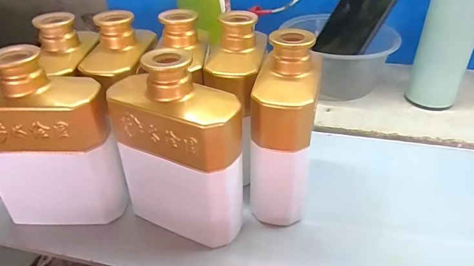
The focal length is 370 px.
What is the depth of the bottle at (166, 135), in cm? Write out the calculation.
Edge pixels: (181, 49), (182, 236)
Real size ≈ 15.8 cm
Size in pixels = √((182 - 181)² + (236 - 49)²) = 187 px
Distance from the camera = focal length × real size / size in pixels = 370 × 15.8 / 187 = 31.3 cm
